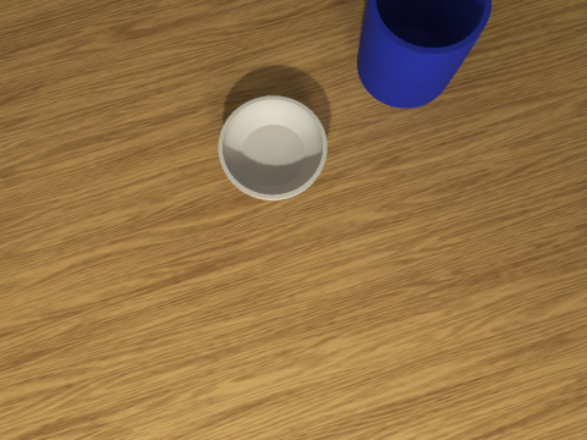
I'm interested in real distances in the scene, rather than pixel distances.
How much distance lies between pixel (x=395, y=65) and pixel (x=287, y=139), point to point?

Around 12 centimeters

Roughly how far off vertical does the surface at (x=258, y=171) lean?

Around 90°

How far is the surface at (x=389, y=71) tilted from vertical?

Around 1°

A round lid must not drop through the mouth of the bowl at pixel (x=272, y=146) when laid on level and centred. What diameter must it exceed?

Around 9 centimeters

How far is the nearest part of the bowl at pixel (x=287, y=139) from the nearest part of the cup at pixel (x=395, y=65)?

Around 6 centimeters

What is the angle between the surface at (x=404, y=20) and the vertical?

Around 4°

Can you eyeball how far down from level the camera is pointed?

Around 77°

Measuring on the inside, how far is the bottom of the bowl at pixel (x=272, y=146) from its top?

Around 2 centimeters

